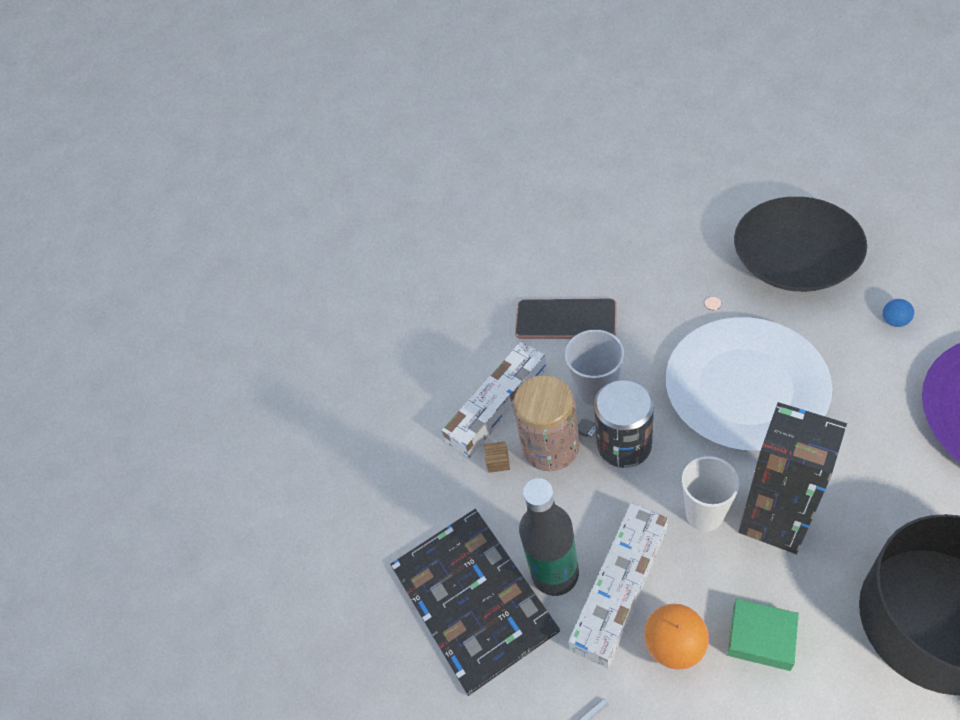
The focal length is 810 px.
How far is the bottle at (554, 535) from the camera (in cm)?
90.5
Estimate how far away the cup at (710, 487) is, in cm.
103.2
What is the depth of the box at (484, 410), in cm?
118.0
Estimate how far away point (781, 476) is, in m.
0.86
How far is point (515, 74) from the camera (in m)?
1.61
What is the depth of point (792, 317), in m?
1.18
